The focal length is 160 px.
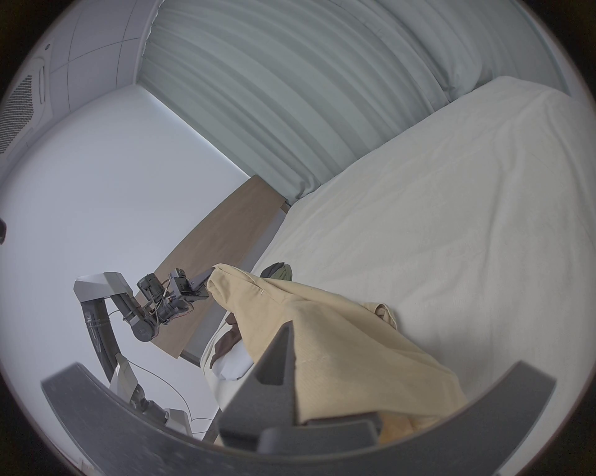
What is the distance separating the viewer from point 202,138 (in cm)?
128.8

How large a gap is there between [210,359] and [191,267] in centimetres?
54.4

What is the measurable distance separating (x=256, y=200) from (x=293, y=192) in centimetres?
33.2

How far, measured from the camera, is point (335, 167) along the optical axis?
1.170 meters

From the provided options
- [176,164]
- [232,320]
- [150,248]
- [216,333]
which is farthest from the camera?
[176,164]

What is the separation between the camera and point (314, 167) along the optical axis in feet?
4.047

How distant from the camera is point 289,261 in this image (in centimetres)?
71.4

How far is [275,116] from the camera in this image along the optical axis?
102.9cm

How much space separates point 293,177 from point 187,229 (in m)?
0.944

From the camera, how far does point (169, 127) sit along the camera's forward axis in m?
1.092

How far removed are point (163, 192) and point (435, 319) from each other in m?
1.529

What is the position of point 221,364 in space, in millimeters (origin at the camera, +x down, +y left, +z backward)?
(442, 267, -444)

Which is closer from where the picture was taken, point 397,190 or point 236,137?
point 397,190

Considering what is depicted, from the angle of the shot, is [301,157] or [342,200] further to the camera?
[301,157]

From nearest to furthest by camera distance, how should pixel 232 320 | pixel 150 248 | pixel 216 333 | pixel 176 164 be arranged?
pixel 232 320 → pixel 216 333 → pixel 150 248 → pixel 176 164

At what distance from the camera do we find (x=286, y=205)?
1.549 m

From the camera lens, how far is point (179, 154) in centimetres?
111.6

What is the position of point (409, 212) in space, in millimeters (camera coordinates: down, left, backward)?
(-67, -285, -358)

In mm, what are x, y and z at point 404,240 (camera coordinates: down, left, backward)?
(3, -239, -317)

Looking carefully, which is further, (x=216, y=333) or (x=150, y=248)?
(x=150, y=248)

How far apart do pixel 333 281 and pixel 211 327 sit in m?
0.860

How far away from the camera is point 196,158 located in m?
1.209

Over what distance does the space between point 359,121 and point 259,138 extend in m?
0.777
